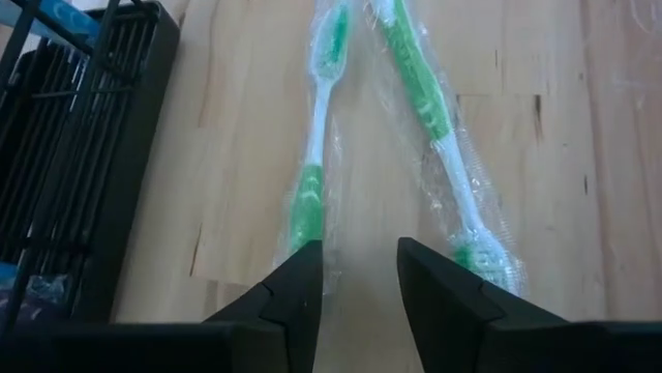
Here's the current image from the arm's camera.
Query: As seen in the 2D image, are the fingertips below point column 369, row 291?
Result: no
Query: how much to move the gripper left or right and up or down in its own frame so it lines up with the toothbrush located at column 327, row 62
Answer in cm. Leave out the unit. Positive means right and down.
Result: -1.3, -5.7
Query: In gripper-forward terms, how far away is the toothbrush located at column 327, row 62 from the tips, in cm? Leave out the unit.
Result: 5.1
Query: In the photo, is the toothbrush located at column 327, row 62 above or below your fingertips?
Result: above
